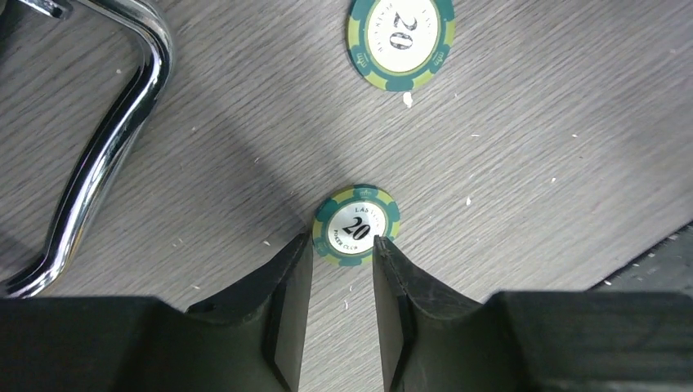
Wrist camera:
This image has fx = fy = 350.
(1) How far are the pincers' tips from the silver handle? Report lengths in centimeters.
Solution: It measures 8.8 cm.
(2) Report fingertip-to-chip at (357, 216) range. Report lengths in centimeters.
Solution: approx 1.3 cm
